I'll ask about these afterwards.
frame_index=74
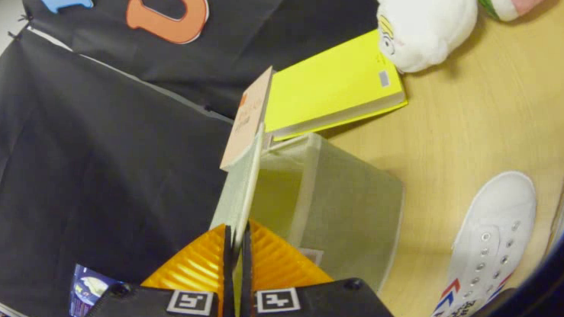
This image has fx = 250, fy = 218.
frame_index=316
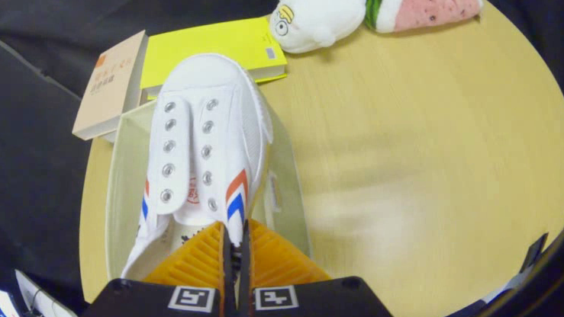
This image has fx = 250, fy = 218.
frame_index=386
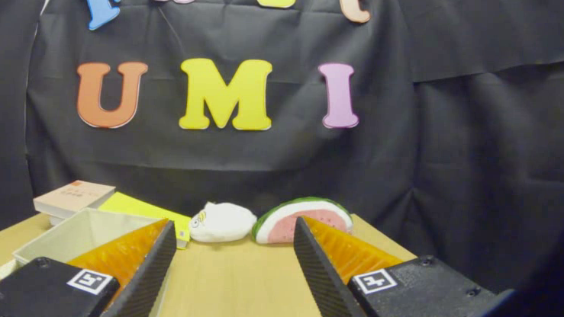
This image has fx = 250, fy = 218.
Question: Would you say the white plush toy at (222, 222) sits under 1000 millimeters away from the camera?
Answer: Yes

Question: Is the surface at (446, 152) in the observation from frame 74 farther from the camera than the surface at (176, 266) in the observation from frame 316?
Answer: Yes

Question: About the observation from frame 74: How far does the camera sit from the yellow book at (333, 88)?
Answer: 395 millimeters

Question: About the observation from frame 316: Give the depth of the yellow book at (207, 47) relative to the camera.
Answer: 390 millimeters

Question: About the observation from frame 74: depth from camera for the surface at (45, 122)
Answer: 671 millimeters

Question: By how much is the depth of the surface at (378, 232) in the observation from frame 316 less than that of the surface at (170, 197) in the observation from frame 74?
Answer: 630 millimeters

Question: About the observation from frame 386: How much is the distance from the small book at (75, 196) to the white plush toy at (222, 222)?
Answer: 440 millimeters

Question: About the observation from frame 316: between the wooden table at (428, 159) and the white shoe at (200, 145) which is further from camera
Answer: The wooden table

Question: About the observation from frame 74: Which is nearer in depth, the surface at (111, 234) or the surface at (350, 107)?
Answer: The surface at (350, 107)

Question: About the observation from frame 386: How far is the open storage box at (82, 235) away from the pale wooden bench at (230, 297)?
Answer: 347 millimeters

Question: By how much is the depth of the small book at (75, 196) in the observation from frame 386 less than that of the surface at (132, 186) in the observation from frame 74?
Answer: 343 millimeters

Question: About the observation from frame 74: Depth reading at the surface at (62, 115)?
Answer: 711 millimeters

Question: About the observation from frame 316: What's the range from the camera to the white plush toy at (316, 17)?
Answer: 336 millimeters

